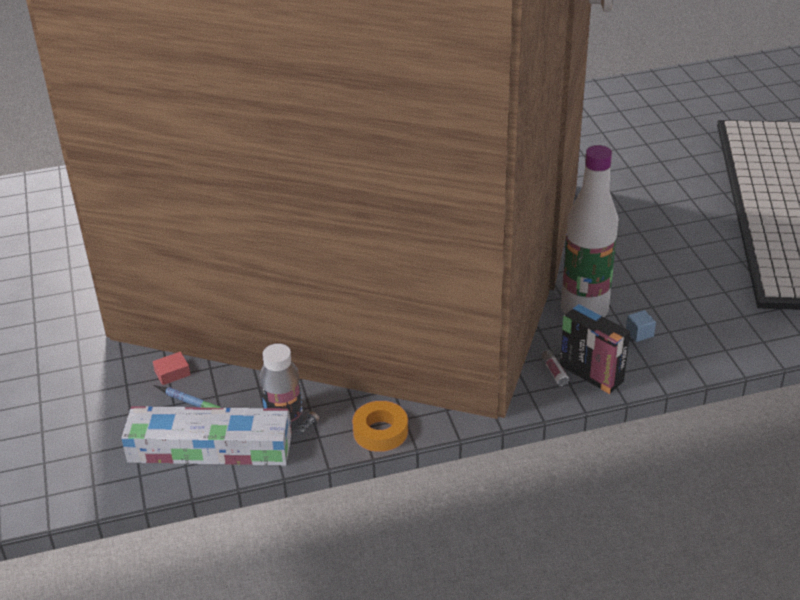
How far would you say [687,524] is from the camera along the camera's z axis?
6.988 ft

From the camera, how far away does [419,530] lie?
2.135 metres

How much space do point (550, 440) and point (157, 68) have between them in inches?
50.54

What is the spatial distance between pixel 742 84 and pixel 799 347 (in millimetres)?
635

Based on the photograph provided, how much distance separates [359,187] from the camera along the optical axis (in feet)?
4.097

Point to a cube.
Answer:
(640, 325)

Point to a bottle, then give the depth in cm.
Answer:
[281, 383], 134.2 cm

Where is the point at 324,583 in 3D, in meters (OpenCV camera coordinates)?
(-0.127, 0.476, 2.052)

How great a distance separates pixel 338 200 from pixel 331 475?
307 millimetres

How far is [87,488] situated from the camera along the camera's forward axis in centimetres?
133.0

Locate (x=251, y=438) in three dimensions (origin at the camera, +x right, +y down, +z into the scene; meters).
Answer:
(-0.161, 0.150, 1.327)

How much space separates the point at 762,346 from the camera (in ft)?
4.854

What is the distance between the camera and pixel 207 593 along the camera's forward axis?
2.042 m

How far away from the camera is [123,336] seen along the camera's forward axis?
1.508 meters

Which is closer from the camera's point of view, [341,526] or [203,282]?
[203,282]

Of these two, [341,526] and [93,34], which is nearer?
[93,34]

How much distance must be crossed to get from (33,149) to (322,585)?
1.601 metres

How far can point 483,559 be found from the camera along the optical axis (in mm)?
2082

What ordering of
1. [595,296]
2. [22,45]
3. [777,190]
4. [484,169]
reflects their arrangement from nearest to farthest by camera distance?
[484,169], [595,296], [777,190], [22,45]
